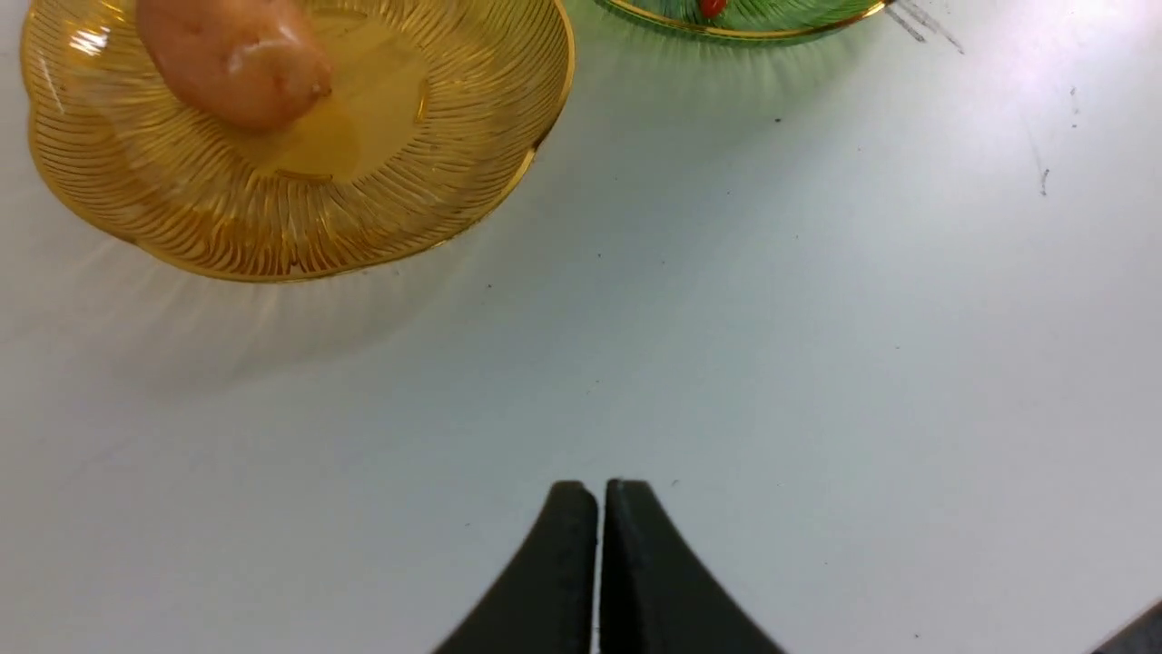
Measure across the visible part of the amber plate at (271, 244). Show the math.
True size ≈ 21.8 cm
Edge pixels: (29, 141), (541, 141)
Apparent size = 541 - 29 = 512 px
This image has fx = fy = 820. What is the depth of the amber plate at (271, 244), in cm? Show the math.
Depth = focal length · true size / apparent size = 820 · 21.8 / 512 = 34.9 cm
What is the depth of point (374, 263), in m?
0.34
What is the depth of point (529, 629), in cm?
7.8
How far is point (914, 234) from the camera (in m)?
0.41
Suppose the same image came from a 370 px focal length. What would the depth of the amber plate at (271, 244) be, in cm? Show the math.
Depth = focal length · true size / apparent size = 370 · 21.8 / 512 = 15.8 cm
